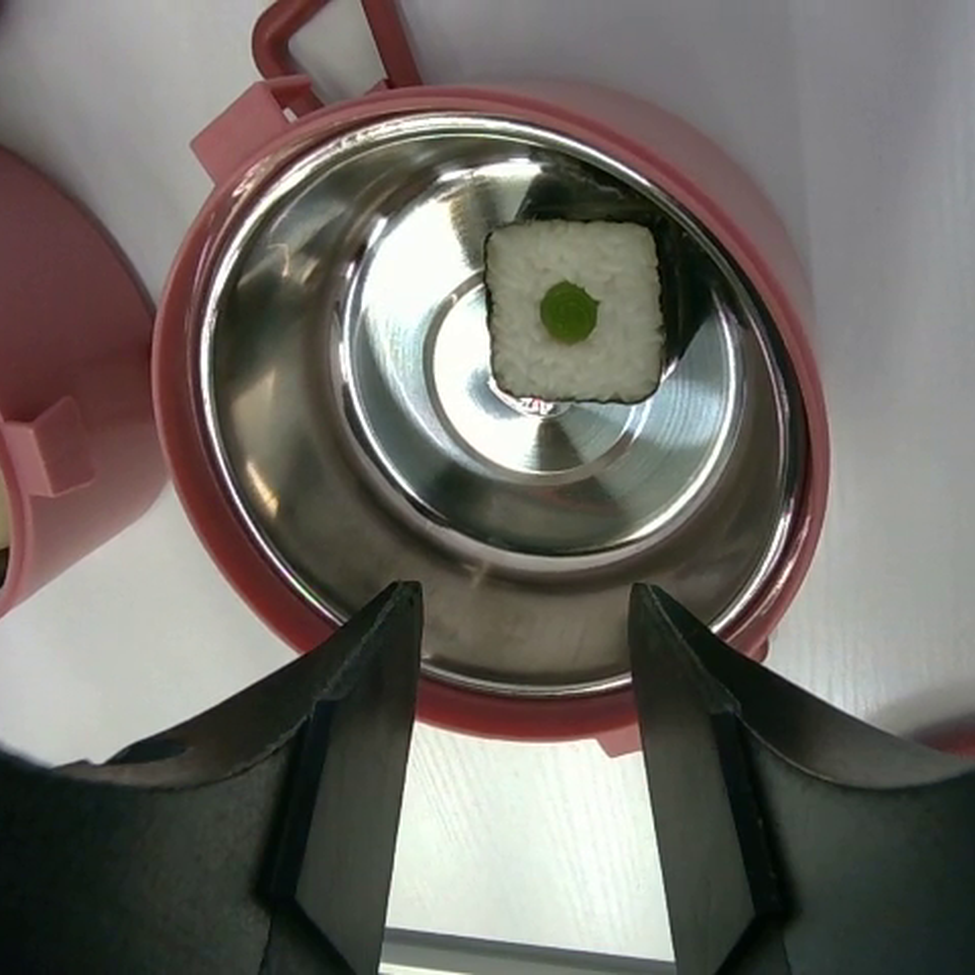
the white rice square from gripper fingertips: 7.7 centimeters
